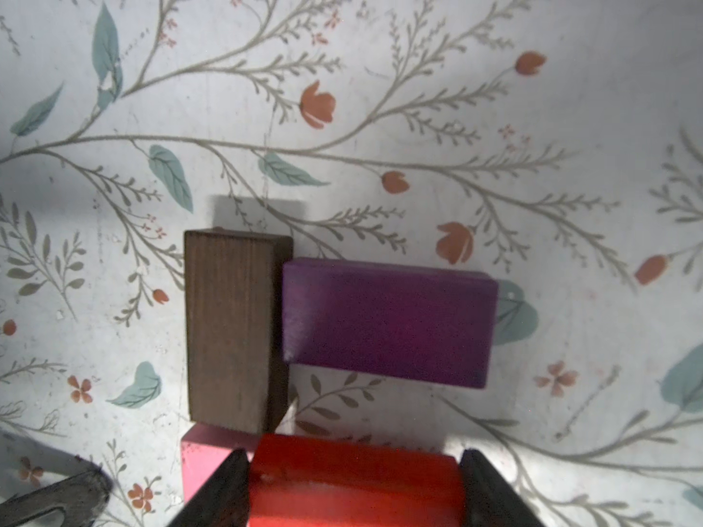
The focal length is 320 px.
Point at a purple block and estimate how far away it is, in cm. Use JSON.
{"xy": [381, 319], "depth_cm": 9.0}
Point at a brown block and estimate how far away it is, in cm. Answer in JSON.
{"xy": [237, 369], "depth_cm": 10.1}
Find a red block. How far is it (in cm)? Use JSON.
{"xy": [365, 503], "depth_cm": 8.8}
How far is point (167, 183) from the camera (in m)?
0.110
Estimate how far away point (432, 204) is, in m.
0.096
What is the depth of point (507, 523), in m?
0.067
